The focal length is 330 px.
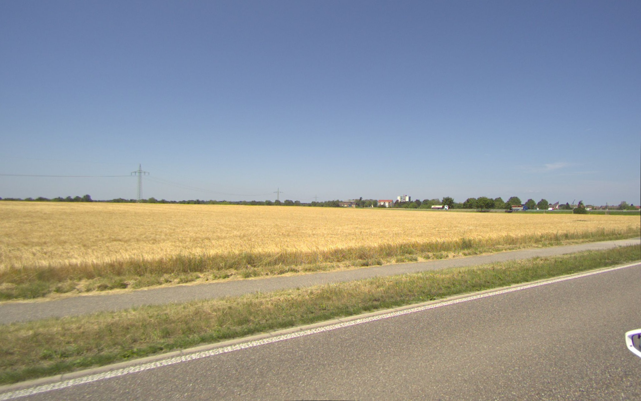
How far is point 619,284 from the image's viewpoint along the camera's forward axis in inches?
250

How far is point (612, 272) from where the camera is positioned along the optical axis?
7451mm

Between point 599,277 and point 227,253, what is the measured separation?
32.6ft

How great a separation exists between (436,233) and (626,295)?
1125cm

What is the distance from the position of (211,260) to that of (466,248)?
11224 millimetres

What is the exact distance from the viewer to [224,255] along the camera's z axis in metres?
10.9

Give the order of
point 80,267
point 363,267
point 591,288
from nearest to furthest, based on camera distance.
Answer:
point 591,288 < point 80,267 < point 363,267

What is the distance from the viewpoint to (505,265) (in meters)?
8.60

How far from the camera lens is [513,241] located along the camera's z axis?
60.2 feet

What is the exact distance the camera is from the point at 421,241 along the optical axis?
51.0ft

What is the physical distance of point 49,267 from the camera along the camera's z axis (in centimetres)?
856

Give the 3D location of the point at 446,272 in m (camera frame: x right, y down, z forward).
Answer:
(2.88, 1.55, 7.68)

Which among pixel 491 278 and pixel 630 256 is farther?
pixel 630 256

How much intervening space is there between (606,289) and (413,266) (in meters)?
5.18

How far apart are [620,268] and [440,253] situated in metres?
6.32

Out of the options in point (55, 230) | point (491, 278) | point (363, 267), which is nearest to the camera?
point (491, 278)

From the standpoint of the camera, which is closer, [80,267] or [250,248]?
[80,267]

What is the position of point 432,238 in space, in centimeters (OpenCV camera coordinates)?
(529, 165, 1585)

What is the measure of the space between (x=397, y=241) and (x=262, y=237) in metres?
6.02

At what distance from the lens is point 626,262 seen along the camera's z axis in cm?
883

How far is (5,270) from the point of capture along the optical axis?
8.11 m

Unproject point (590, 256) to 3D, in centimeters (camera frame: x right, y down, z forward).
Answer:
(780, 151, 959)

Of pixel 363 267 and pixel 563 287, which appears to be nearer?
pixel 563 287
